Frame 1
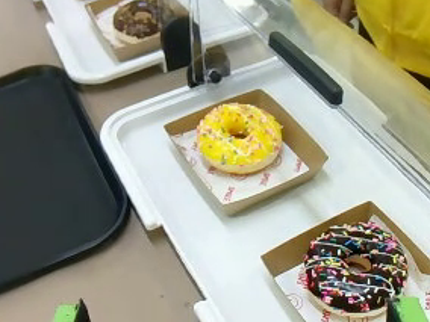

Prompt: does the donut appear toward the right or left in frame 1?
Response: Right.

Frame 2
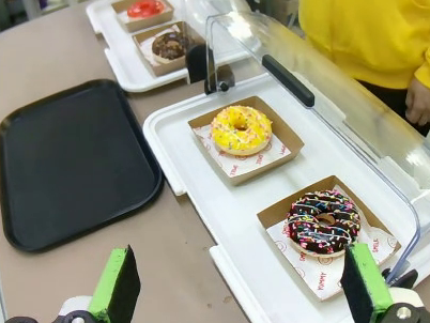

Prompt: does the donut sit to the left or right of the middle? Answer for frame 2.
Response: Right.

